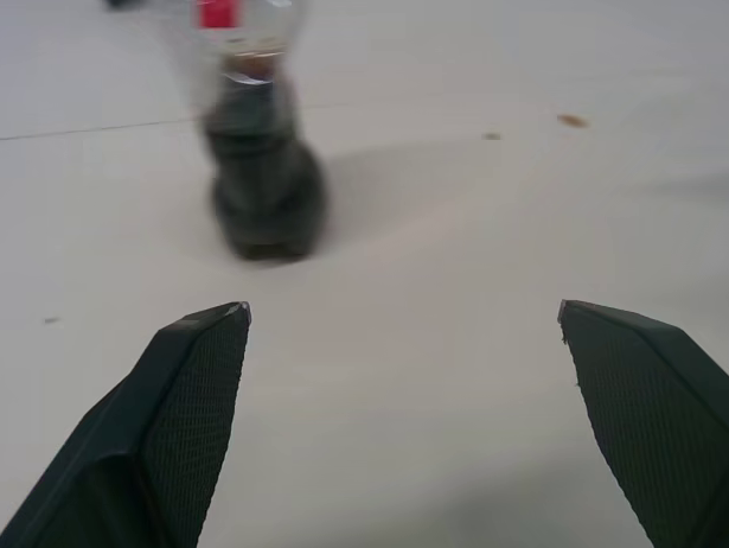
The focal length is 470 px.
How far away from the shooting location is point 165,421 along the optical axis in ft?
0.206

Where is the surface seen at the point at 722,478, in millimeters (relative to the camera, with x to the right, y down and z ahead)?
(46, 26, 59)

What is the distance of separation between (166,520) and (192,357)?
0.023 meters

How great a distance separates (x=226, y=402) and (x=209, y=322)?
16mm

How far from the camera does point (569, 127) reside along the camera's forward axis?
31.8 cm

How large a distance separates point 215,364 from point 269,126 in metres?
0.126

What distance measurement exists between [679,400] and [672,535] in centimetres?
2.0

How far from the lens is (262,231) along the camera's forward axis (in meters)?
0.205

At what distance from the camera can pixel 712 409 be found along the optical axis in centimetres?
6.1

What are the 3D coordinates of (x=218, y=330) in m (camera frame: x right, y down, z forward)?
(-0.026, 0.010, 0.084)

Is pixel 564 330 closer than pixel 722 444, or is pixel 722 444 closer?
pixel 722 444

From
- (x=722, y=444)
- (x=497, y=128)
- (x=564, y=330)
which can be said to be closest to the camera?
(x=722, y=444)

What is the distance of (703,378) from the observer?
6.5 centimetres

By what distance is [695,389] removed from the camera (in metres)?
0.064

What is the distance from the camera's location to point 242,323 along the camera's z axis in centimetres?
10.0

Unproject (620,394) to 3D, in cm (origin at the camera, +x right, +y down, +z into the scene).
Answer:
(4.4, 2.1, 8.0)

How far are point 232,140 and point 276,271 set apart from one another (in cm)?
6.7

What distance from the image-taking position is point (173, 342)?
0.242 feet

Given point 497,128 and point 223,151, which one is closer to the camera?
point 223,151

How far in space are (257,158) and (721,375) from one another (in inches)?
6.56

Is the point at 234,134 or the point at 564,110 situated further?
the point at 564,110

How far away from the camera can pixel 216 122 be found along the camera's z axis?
0.176m

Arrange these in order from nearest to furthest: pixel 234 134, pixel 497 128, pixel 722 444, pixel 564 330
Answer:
pixel 722 444, pixel 564 330, pixel 234 134, pixel 497 128
